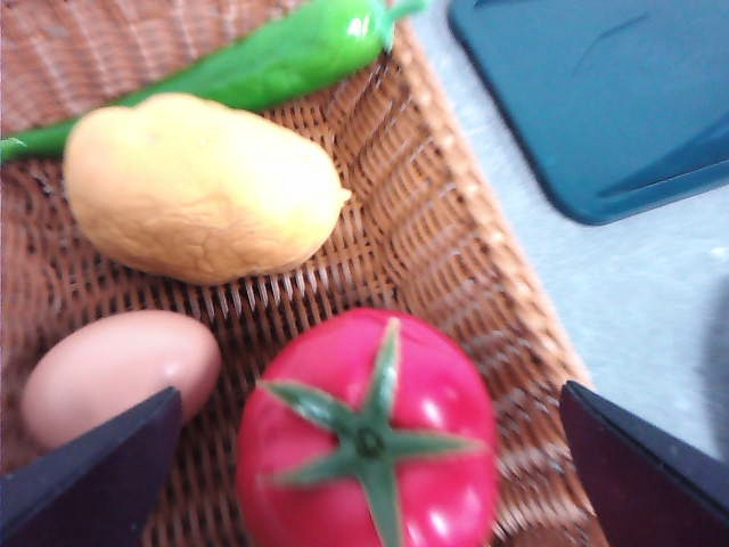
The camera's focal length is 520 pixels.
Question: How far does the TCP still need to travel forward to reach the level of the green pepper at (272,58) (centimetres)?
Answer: Approximately 12.0 centimetres.

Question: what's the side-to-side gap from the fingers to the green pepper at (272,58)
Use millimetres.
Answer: It comes to 41 millimetres to the left.

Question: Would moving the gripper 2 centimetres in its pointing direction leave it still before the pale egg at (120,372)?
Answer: yes

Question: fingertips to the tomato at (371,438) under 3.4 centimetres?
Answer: yes

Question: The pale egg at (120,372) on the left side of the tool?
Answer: yes

